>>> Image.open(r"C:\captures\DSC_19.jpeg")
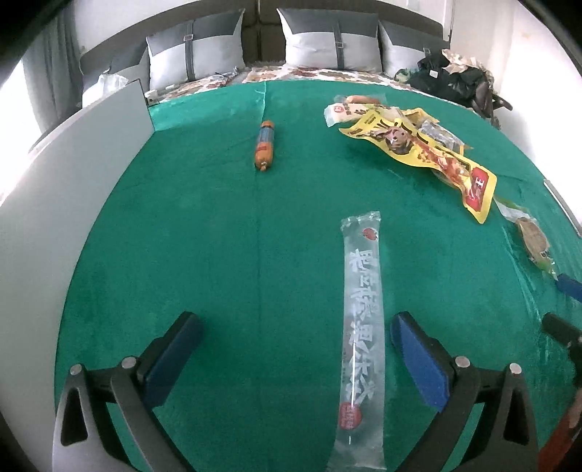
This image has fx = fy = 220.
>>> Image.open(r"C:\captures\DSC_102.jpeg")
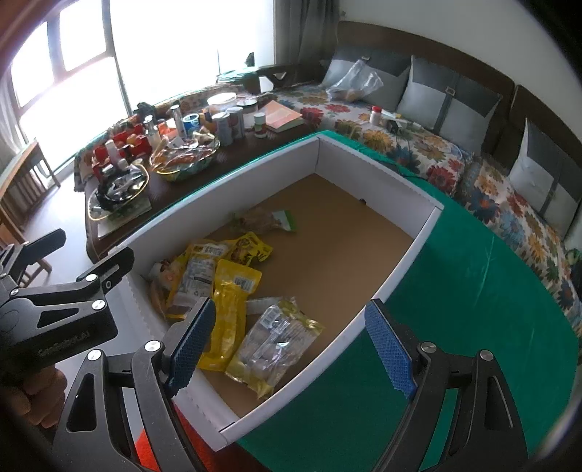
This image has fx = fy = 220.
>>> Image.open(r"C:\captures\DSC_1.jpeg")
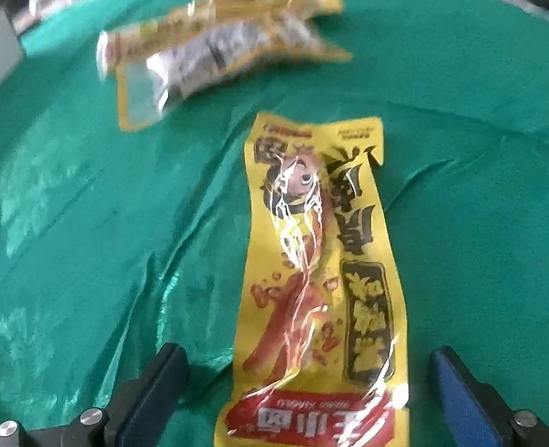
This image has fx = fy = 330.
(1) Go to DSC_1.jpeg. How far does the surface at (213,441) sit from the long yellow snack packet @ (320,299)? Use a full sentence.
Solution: The distance from the long yellow snack packet @ (320,299) to the surface at (213,441) is 65 millimeters.
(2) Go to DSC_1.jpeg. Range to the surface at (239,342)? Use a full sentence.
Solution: Relative to the camera, the surface at (239,342) sits at a depth of 114 millimeters.
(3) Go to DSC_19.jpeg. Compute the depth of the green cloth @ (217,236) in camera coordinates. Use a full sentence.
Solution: From the look of it, the green cloth @ (217,236) is 146 millimeters from the camera.
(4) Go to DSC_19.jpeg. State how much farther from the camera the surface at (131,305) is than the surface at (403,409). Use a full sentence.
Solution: Compared with the surface at (403,409), the surface at (131,305) is farther from the lens by 32 millimeters.
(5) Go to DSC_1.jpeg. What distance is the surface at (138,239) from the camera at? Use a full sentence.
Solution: Seen from the camera, the surface at (138,239) lies at a depth of 147 millimeters.
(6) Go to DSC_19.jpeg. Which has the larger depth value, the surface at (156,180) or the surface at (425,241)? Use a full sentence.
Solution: Between the surface at (156,180) and the surface at (425,241), the object deeper in the scene is the surface at (156,180).
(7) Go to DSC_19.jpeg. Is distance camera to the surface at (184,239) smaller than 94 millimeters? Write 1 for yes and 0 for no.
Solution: 0
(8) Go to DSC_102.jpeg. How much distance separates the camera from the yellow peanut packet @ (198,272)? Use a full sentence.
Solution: Seen from the camera, the yellow peanut packet @ (198,272) lies at a depth of 320 millimeters.
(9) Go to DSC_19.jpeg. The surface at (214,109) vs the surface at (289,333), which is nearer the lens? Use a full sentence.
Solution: Between the surface at (214,109) and the surface at (289,333), the one more in the foreground is the surface at (289,333).
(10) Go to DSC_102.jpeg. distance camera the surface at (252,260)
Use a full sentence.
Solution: From where the picture was taken, the surface at (252,260) is about 377 millimeters away.
